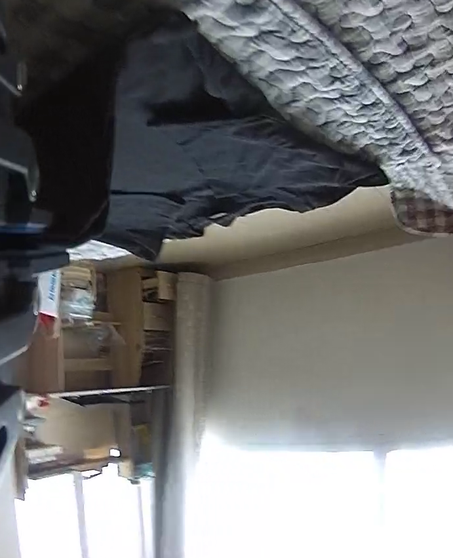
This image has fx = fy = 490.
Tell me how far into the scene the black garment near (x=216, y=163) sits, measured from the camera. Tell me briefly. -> The estimated depth of the black garment near (x=216, y=163) from the camera is 0.40 metres.
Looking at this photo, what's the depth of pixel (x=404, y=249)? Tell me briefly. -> Pixel (x=404, y=249) sits 2.34 metres from the camera.
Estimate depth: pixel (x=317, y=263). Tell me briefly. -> The camera is separated from pixel (x=317, y=263) by 2.60 metres.
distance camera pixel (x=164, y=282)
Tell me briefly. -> Along the camera's viewing axis, pixel (x=164, y=282) is 2.80 metres out.
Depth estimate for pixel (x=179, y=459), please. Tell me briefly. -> From where the picture was taken, pixel (x=179, y=459) is about 2.74 metres away.
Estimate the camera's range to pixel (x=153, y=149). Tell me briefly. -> From where the picture was taken, pixel (x=153, y=149) is about 0.36 metres away.
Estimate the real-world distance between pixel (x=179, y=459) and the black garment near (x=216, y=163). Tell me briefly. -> The vector from pixel (x=179, y=459) to the black garment near (x=216, y=163) has a length of 2.63 metres.
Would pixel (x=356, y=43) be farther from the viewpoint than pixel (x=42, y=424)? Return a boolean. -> false
